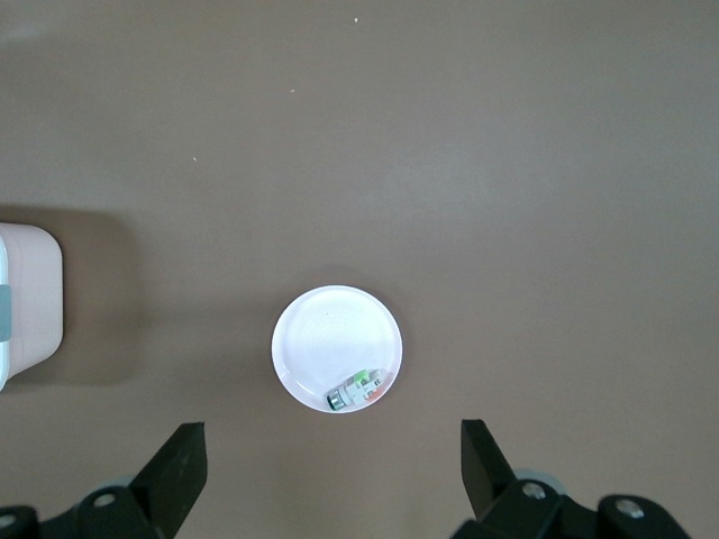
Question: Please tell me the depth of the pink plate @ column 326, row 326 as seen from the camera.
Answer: 630 millimeters

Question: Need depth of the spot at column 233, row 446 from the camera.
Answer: 650 millimeters

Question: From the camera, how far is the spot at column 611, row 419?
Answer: 638 millimeters

